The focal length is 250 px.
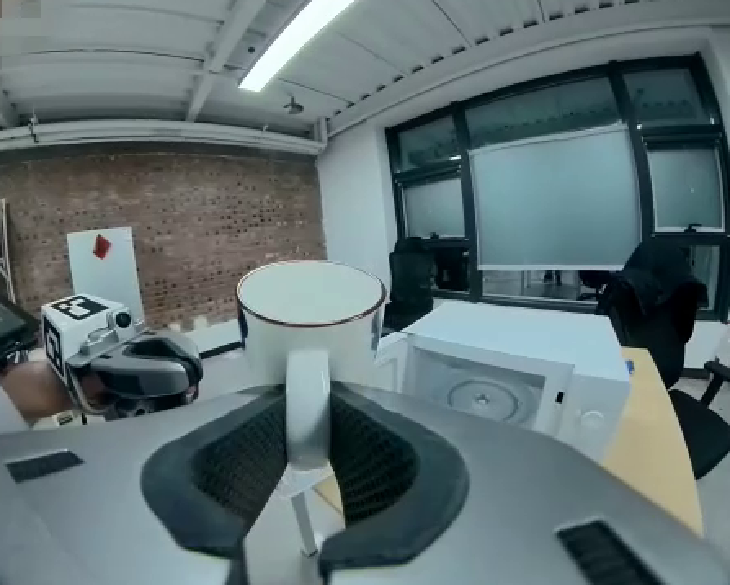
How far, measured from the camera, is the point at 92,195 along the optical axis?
1.39 meters

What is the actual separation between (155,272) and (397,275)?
2.73 metres

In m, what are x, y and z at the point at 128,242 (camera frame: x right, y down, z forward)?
(-1.879, -0.362, 1.390)

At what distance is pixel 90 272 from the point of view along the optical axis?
1.18 metres

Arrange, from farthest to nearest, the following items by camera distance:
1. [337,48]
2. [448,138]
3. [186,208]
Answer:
[448,138] → [186,208] → [337,48]

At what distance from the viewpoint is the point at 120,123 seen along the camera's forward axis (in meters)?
1.23

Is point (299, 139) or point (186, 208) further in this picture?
point (299, 139)

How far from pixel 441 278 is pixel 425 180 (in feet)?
4.09

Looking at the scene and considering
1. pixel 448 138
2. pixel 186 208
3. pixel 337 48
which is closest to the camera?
pixel 337 48

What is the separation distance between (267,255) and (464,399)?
2986mm

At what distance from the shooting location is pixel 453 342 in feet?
1.74

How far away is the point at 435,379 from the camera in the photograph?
0.69 meters

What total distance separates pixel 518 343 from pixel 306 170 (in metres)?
3.68

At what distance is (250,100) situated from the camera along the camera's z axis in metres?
2.10

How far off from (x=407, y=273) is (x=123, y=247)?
110.33 inches

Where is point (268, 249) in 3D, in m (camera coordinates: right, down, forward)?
(-1.275, -0.570, 3.075)

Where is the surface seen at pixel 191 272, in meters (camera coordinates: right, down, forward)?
(-1.938, -0.197, 2.343)

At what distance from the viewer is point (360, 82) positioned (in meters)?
2.23

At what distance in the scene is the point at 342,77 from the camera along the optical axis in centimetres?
207.8

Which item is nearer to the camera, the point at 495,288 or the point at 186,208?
the point at 186,208

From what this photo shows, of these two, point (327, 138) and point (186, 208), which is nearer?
point (186, 208)

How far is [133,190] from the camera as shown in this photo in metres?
1.71

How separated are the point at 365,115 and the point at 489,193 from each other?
5.835 feet
